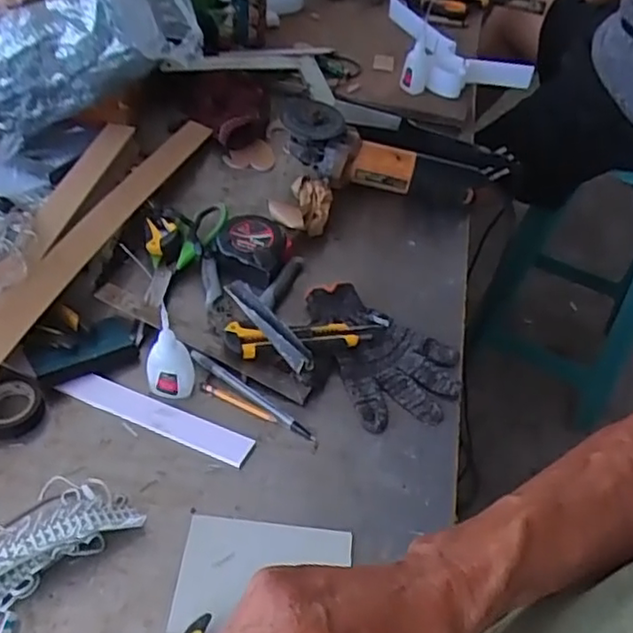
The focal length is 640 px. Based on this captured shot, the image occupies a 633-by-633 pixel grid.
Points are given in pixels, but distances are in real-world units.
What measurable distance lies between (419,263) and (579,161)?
1.556 feet

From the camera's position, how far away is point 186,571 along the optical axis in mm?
520

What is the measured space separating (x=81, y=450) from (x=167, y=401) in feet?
0.29

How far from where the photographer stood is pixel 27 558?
1.592 feet

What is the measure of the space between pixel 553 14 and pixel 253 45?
758 millimetres

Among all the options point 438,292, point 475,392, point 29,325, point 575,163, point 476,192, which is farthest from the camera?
point 475,392

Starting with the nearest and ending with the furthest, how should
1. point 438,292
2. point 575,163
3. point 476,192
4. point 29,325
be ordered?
point 29,325, point 438,292, point 476,192, point 575,163

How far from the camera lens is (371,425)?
0.63 meters

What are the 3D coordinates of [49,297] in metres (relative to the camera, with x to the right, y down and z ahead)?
(-0.275, -0.020, 0.663)

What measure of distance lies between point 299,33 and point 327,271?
56.6 cm

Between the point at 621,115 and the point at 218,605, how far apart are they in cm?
98.1

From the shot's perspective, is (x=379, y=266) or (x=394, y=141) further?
(x=394, y=141)

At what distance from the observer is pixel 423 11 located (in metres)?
1.21

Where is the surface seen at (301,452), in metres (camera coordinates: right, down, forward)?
(-0.014, 0.129, 0.609)

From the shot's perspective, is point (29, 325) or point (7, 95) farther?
point (7, 95)

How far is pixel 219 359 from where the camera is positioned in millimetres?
655

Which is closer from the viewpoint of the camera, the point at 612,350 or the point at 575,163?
the point at 575,163

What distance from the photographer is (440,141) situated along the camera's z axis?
93.1cm

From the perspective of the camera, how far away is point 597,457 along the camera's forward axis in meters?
0.36

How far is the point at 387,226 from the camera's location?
851 millimetres

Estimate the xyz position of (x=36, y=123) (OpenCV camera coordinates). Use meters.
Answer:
(-0.368, -0.253, 0.846)

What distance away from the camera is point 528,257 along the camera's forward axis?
1689mm

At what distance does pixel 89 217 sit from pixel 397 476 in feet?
1.49
